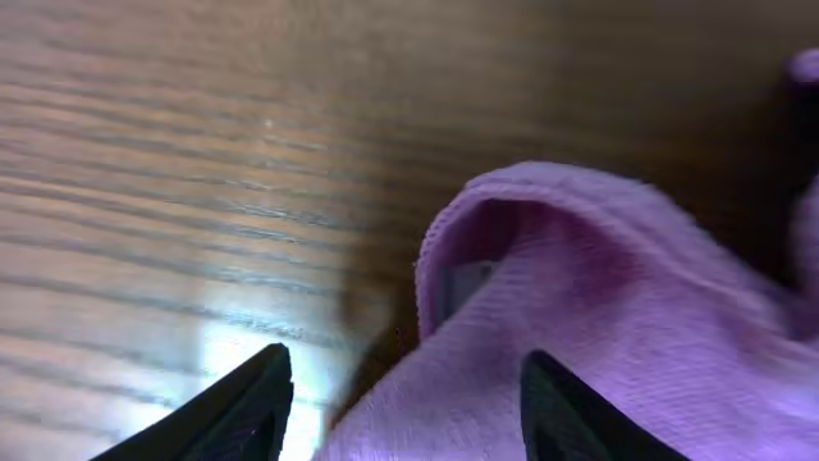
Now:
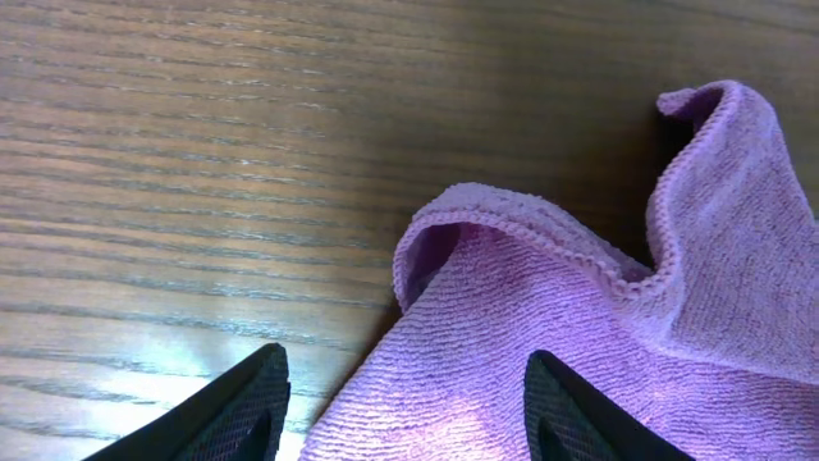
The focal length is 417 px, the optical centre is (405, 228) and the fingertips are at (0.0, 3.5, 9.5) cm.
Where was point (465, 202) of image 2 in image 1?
[543, 178]
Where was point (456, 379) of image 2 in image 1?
[500, 401]
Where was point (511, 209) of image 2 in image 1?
[609, 197]
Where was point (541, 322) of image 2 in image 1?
[622, 345]
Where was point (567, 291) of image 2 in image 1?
[658, 307]
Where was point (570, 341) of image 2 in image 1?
[654, 371]
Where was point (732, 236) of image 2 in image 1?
out of view
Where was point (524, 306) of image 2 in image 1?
[601, 327]
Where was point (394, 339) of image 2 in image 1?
[428, 350]
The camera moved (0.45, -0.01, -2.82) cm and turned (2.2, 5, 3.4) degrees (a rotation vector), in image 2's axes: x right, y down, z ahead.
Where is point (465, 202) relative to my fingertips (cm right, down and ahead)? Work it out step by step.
In image 1: (543, 178)
Lens distortion: small
Without the rotation = (543, 178) rotated by (-2.2, -5, -3.4) degrees = (501, 188)
Parallax in x = 501 − 465 = 36 px
Pixels from centre = 501 − 405 = 96 px
Depth = (focal length × move right − pixels from centre × move ahead) ÷ parallax = (417 × 0.45 − 96 × (-2.82)) ÷ 36 = (187.65 − (-270.72)) ÷ 36 = 458.37 ÷ 36 = 12.7 cm
Right of the camera = (x − centre x) × depth ÷ focal length = (465 − 405) × 12.7 ÷ 417 = 1.8 cm
Down from the camera = (y − centre y) × depth ÷ focal length = (202 − 228) × 12.7 ÷ 417 = -0.8 cm
Offset = (right, down, depth) − fingertips = (1.8, -0.8, 12.7) − (0.0, 3.5, 9.5) = (1.8, -4.3, 3.2) cm
Between the fingers? no
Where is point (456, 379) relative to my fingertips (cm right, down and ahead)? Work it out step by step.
In image 1: (500, 401)
Lens distortion: small
Without the rotation = (500, 401) rotated by (-2.2, -5, -3.4) degrees = (474, 412)
Parallax in y = 412 − 379 = 33 px
Pixels from centre = 412 − 228 = 184 px
Depth = (focal length × move down − pixels from centre × move ahead) ÷ parallax = (417 × (-0.01) − 184 × (-2.82)) ÷ 33 = (-4.17 − (-518.88)) ÷ 33 = 514.71 ÷ 33 = 15.6 cm
Right of the camera = (x − centre x) × depth ÷ focal length = (456 − 405) × 15.6 ÷ 417 = 1.9 cm
Down from the camera = (y − centre y) × depth ÷ focal length = (379 − 228) × 15.6 ÷ 417 = 5.6 cm
Offset = (right, down, depth) − fingertips = (1.9, 5.6, 15.6) − (0.0, 3.5, 9.5) = (1.9, 2.1, 6.1) cm
Between the fingers? no
